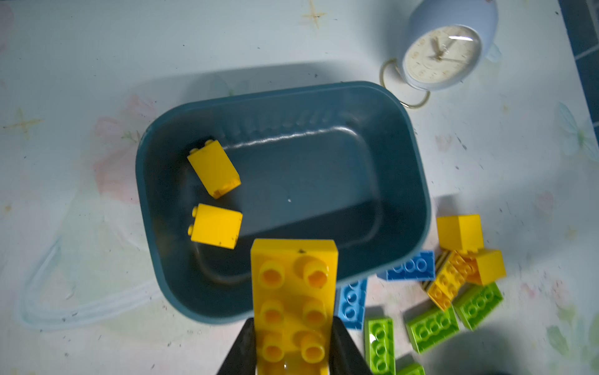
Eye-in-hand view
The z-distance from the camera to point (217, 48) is 24.1 centimeters.
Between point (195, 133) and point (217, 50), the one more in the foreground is point (195, 133).
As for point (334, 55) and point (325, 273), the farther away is point (334, 55).
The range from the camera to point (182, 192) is 21.7 centimeters.
